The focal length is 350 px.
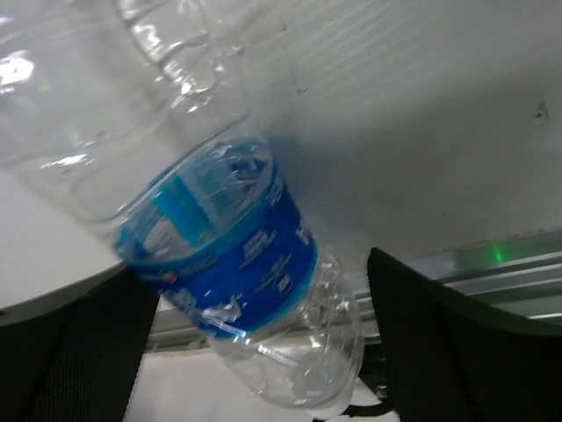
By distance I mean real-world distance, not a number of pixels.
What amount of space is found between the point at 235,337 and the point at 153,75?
96 mm

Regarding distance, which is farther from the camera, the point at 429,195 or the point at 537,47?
the point at 429,195

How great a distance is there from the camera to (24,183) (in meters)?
0.181

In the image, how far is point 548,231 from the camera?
12.9 cm

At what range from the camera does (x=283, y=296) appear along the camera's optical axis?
0.364 ft

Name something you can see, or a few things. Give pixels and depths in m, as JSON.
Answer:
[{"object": "bottle", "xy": [233, 247], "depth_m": 0.095}]

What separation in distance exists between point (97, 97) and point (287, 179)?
82 millimetres

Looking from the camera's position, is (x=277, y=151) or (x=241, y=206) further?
(x=277, y=151)

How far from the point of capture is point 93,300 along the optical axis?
9.5cm

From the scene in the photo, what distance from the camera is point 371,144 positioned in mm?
121

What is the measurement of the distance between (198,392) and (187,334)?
3.95 inches

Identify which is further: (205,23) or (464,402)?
(205,23)

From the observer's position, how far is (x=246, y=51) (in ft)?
0.357

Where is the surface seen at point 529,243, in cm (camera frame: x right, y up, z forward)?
(9.9, -1.1, 13.6)

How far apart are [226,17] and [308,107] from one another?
0.123 feet

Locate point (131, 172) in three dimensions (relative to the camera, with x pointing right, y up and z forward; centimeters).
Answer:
(-6.9, 2.0, 15.7)

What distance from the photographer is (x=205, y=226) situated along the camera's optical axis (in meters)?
0.098

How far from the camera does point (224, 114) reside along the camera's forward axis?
12.6cm
